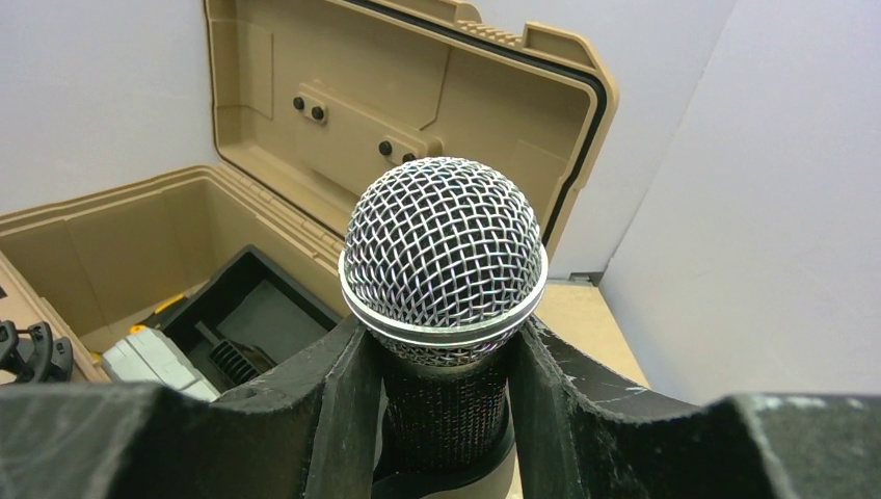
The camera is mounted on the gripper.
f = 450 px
- What's the minimum gripper opening that fits around the microphone near (445, 257) (cm)? Tell me briefly.
- The true width of the microphone near (445, 257) is 4.2 cm.
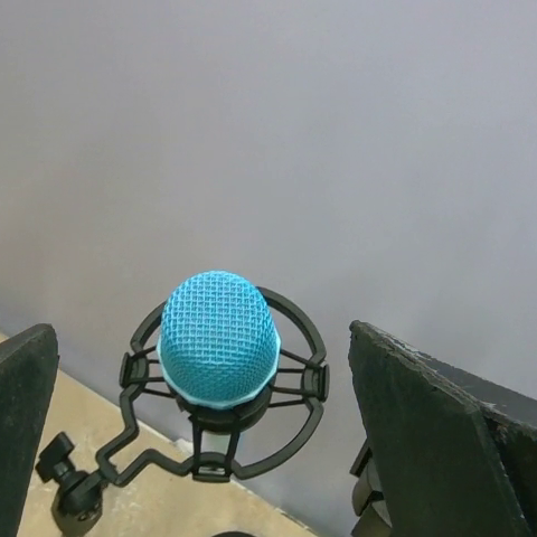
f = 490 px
- What's the minimum gripper opening that fits around the blue microphone near (220, 344) (cm)? Tell me briefly.
- The true width of the blue microphone near (220, 344) is 4.5 cm.
